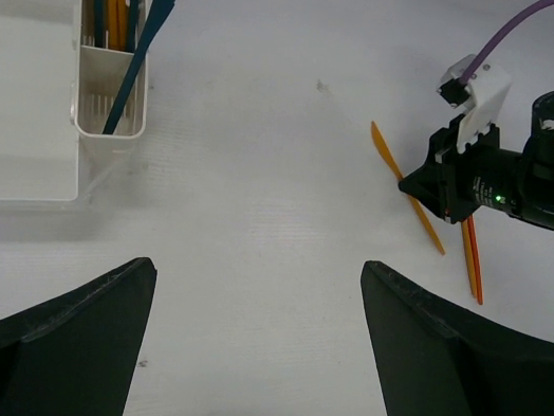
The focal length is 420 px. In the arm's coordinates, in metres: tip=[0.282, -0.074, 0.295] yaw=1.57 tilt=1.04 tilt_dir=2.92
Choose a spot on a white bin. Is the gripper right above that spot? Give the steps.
White bin: at (17, 68)
Spot straight below the gripper: (168, 266)
Gap right in the picture ≈ -0.145 m
Gap up in the picture ≈ 0.180 m
Picture right, in the arm's axes = (cos(yaw), sin(yaw)) = (cos(1.57), sin(1.57)) = (0.001, 1.000)
Picture up, in the arm's axes = (-sin(yaw), cos(yaw)) = (-1.000, 0.001)
Move = gap right * picture right + gap up * picture up = -0.145 * (0.001, 1.000) + 0.180 * (-1.000, 0.001) = (-0.180, -0.145) m
New position = tip + move = (0.282, -0.074) + (-0.180, -0.145) = (0.102, -0.219) m
Length of the move = sqrt((-0.180)^2 + (-0.145)^2) = 0.231 m
Lined up (within 0.02 m)? 0.231 >= 0.02, so no
